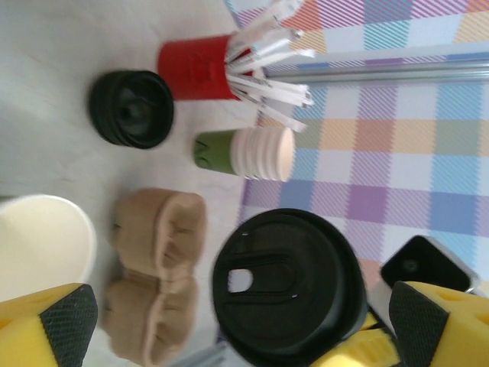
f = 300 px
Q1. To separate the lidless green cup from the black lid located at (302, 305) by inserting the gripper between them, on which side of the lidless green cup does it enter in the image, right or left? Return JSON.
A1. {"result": "right"}

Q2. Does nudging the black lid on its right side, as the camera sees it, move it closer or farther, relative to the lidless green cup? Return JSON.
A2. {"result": "closer"}

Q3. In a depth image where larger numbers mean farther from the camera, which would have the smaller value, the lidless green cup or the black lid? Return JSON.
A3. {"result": "the black lid"}

